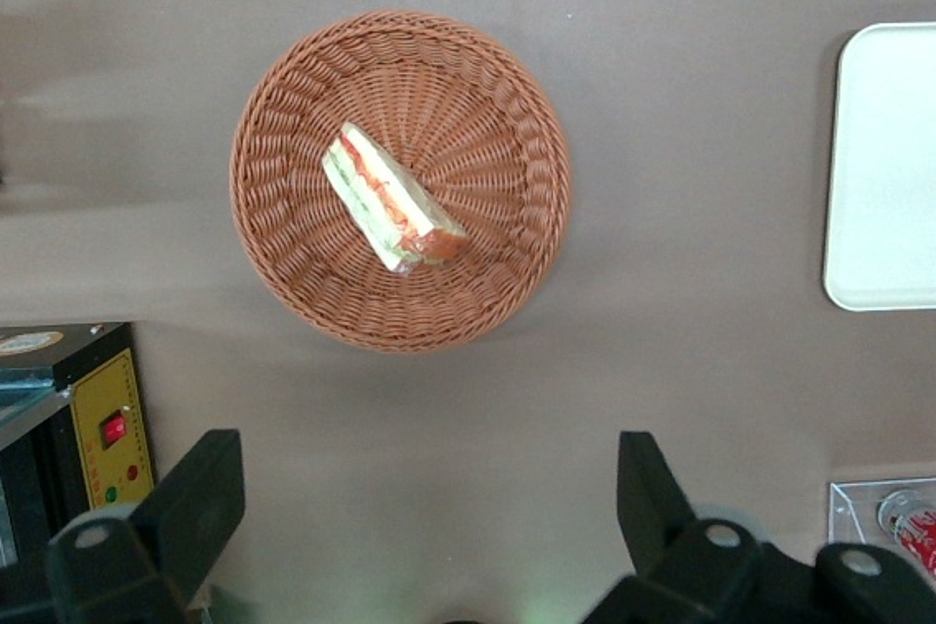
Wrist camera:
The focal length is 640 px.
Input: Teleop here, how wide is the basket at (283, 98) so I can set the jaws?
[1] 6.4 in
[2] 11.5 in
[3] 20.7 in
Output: 2
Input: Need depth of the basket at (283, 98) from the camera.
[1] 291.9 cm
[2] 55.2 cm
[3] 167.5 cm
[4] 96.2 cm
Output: 2
